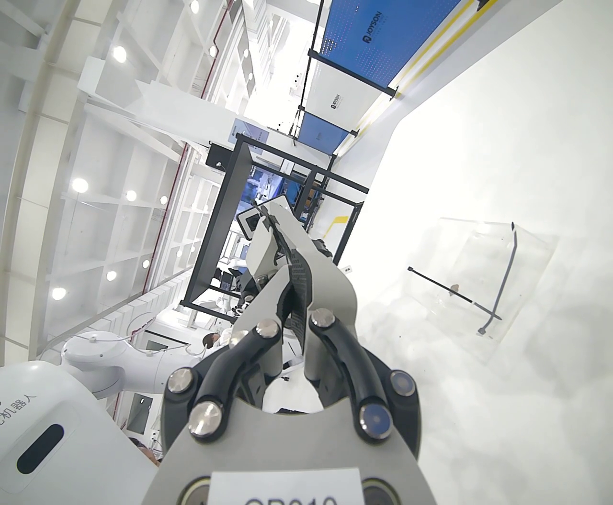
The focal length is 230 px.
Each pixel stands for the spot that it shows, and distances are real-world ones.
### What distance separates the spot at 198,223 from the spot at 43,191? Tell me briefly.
Approximately 3.41 metres.

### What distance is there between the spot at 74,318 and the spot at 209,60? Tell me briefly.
My estimate is 5.09 metres.

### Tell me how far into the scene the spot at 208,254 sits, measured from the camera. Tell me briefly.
The camera is 1.01 metres from the spot at 208,254.

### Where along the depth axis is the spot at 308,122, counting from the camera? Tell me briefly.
I'd estimate 2.72 metres.

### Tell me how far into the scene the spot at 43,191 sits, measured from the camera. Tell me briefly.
2.21 metres.

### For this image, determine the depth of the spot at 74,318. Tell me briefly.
The camera is 3.43 metres from the spot at 74,318.

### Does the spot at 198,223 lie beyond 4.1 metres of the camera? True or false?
true

